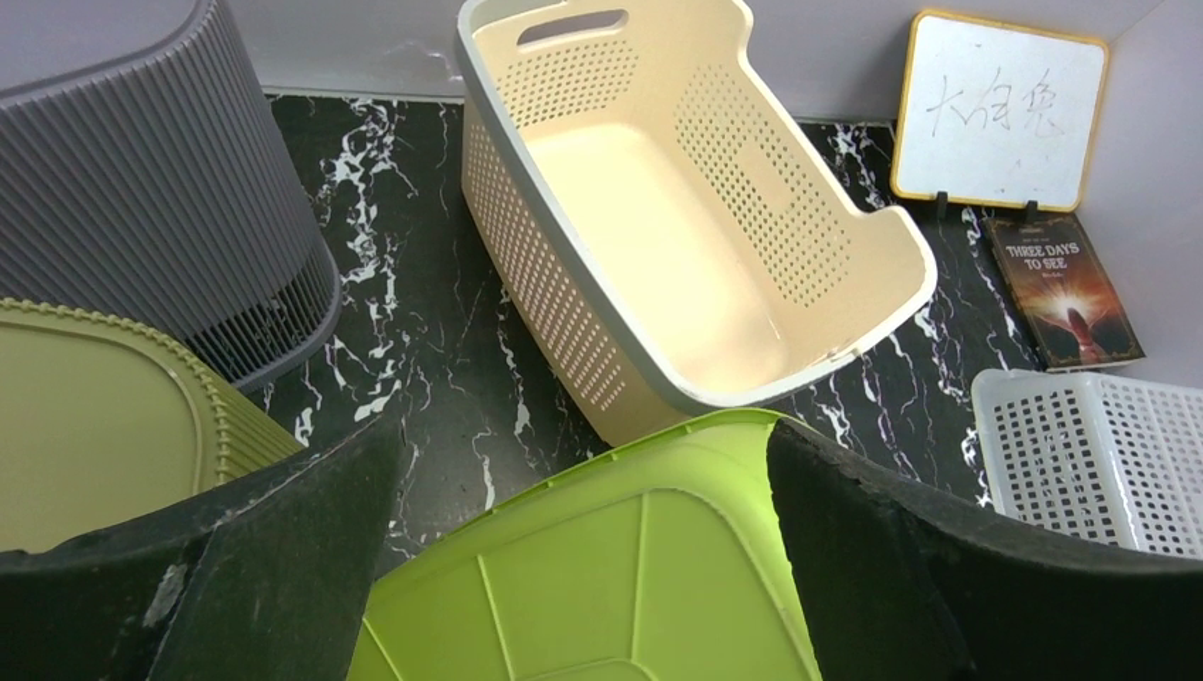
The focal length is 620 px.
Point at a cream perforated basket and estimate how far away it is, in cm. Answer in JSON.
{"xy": [704, 275], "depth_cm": 64.1}
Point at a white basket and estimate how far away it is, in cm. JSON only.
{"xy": [1091, 436], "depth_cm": 57.4}
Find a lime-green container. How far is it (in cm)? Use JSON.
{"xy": [131, 432], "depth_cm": 20.0}
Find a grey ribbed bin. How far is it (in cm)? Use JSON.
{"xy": [161, 233], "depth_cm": 31.8}
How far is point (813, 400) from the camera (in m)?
0.626
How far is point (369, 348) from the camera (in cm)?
53.5
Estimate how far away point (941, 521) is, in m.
0.084
